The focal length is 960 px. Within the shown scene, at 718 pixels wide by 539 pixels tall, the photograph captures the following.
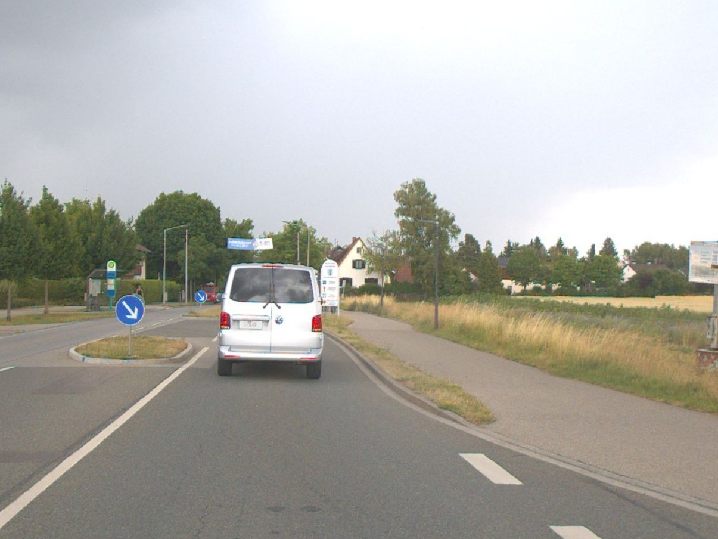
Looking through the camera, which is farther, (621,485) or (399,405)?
(399,405)

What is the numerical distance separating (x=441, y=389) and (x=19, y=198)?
1465 inches

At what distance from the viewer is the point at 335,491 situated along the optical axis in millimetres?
7491

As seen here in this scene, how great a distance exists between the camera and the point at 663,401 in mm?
14593

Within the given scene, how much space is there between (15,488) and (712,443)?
7174 millimetres

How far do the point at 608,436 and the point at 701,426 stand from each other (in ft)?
5.38

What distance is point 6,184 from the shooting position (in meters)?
46.2

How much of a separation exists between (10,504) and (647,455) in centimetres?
614

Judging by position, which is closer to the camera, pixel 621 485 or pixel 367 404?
pixel 621 485

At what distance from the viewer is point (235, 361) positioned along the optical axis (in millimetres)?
16207

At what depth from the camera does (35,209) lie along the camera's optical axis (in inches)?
2089

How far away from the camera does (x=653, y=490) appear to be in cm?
796

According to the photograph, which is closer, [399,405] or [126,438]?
[126,438]

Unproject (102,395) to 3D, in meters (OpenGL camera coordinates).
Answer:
(-3.64, -1.69, -13.42)

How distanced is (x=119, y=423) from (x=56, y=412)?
4.01ft

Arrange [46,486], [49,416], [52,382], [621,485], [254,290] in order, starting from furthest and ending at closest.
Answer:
[254,290] > [52,382] > [49,416] > [621,485] > [46,486]

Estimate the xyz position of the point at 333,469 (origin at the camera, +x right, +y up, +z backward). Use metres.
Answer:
(-0.22, -1.66, -8.35)

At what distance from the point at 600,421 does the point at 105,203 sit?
5752 cm

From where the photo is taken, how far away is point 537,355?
2352 centimetres

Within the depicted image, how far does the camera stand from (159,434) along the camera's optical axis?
997cm

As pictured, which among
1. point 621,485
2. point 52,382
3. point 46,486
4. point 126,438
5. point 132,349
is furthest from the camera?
point 132,349

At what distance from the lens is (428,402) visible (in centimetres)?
1315

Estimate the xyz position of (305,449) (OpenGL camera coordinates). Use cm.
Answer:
(-53, -169, -945)
